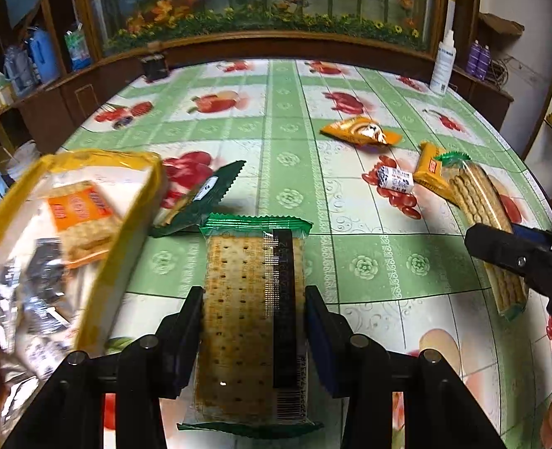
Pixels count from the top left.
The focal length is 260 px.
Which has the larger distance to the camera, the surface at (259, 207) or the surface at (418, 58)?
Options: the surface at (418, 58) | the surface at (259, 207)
the surface at (418, 58)
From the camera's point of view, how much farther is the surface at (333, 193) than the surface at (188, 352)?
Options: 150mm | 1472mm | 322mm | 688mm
150mm
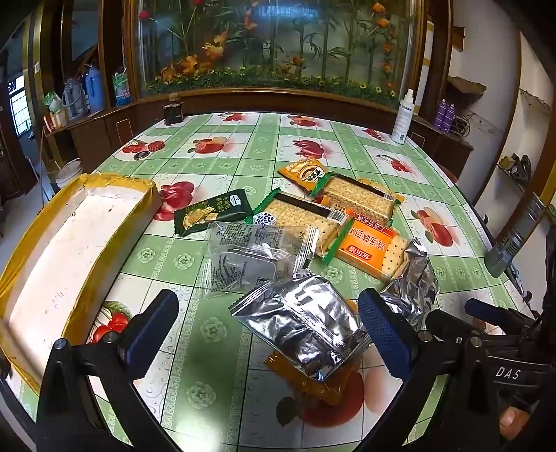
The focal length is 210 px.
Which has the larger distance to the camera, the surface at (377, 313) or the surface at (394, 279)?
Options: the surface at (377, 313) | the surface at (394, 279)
the surface at (394, 279)
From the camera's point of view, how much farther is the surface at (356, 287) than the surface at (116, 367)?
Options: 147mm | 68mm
147mm
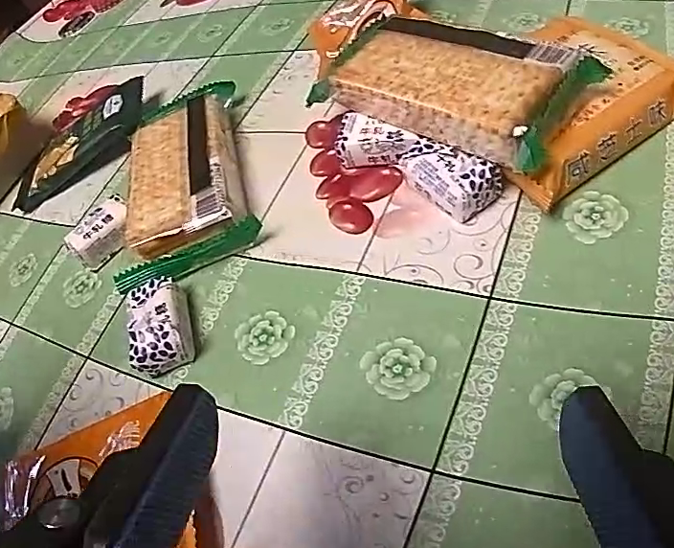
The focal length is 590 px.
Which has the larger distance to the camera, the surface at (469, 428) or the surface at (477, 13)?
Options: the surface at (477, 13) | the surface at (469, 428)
the surface at (477, 13)
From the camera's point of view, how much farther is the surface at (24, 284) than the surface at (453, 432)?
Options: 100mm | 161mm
100mm
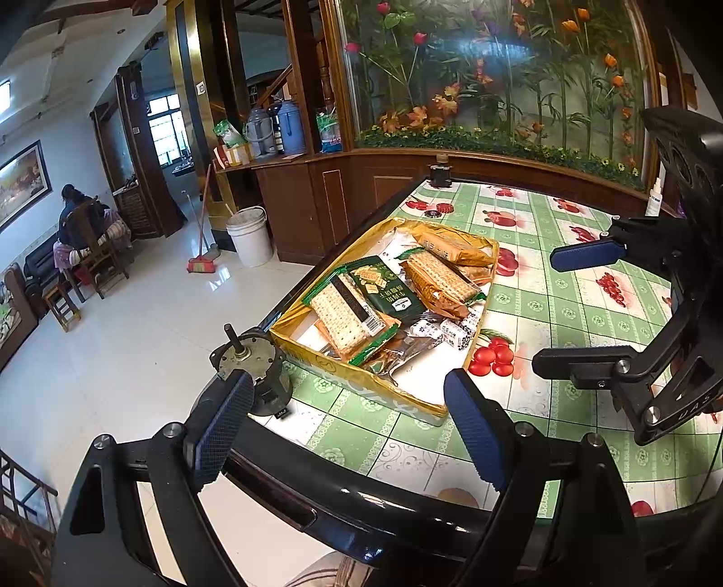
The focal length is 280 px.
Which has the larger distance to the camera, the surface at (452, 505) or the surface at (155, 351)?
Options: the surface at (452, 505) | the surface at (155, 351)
the surface at (155, 351)
